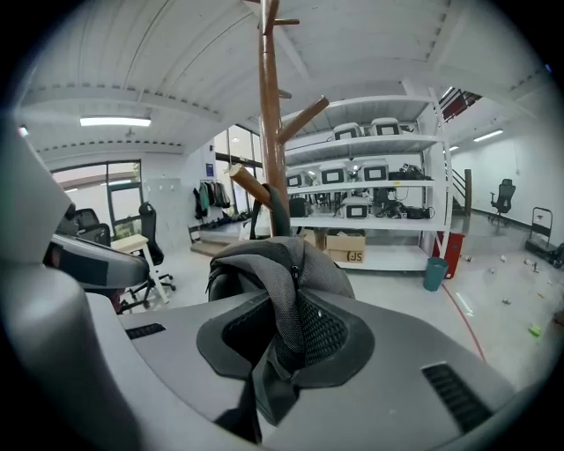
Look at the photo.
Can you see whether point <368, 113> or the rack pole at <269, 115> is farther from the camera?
point <368, 113>
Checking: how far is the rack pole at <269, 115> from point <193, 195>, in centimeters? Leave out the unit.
430.1
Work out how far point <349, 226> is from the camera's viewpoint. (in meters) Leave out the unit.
1.233
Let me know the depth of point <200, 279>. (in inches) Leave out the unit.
61.2
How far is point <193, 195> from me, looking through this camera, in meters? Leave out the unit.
3.393
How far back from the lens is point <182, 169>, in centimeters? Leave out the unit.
304.2
